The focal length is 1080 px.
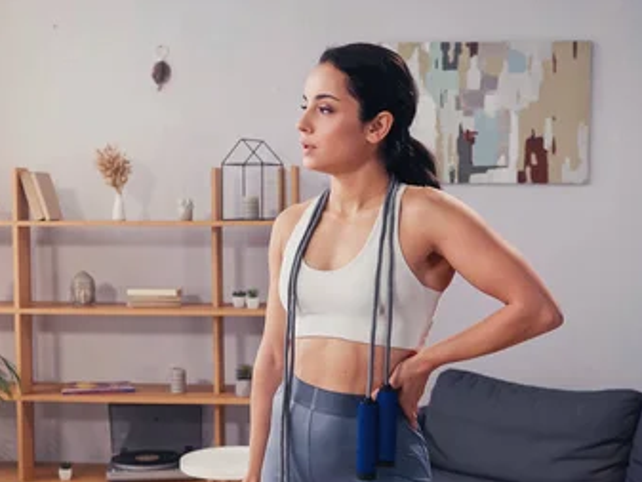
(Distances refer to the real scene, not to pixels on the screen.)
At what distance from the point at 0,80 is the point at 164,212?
861 mm

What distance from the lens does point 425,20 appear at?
164 inches

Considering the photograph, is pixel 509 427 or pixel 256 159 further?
pixel 256 159

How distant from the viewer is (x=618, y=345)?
411 centimetres

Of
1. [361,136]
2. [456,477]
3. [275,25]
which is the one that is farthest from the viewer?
[275,25]

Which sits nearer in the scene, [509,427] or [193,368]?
[509,427]

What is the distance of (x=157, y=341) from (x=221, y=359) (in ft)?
1.46

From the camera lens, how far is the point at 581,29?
4.09 m

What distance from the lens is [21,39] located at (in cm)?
439

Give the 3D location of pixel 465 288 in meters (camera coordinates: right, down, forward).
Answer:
(0.56, 0.19, 4.21)

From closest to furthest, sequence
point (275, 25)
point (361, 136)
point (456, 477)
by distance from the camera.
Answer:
1. point (361, 136)
2. point (456, 477)
3. point (275, 25)

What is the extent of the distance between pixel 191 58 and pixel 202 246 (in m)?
0.75

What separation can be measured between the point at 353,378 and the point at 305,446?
0.12 metres

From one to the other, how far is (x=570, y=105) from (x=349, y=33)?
894 millimetres

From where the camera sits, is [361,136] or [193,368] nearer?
[361,136]

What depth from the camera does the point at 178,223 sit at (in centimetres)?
399

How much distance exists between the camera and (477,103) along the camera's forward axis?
4.11 metres

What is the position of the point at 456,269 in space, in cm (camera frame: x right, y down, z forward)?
(19, 4, 155)

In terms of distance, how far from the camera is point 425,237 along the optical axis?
1507mm

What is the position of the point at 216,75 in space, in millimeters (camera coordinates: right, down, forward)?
(-414, -655, 4292)

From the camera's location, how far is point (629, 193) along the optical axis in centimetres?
408

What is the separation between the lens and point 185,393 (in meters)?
4.11

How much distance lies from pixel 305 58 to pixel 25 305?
1.44 metres
